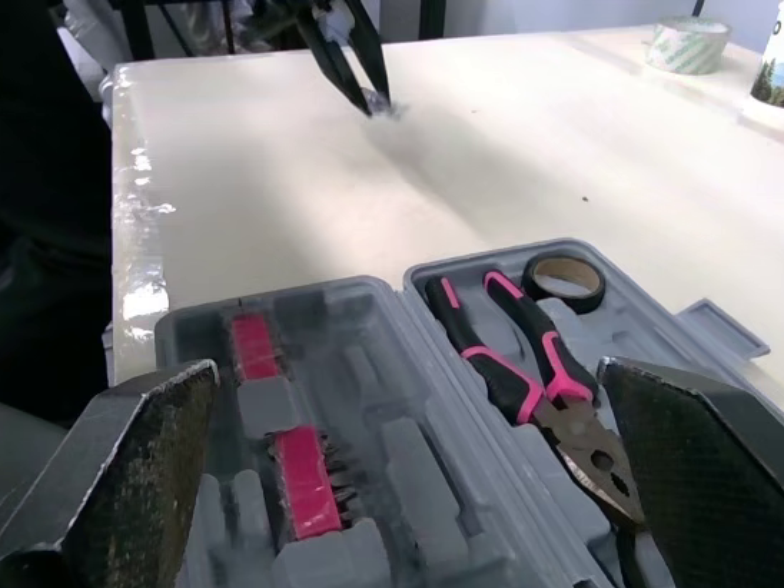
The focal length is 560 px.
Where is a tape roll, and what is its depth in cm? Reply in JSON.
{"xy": [687, 46], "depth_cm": 58.1}
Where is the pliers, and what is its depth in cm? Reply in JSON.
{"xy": [557, 404], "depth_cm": 23.7}
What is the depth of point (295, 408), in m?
0.233
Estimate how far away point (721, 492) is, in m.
0.068
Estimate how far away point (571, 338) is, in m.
0.267
